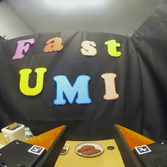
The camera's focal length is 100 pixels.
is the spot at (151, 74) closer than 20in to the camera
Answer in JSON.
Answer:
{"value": false}
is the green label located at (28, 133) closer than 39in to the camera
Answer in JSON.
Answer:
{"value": true}
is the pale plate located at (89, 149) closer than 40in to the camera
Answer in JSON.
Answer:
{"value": true}
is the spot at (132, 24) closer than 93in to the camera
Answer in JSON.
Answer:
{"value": true}
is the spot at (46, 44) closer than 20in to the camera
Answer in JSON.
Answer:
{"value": false}
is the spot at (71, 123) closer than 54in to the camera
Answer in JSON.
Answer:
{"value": true}
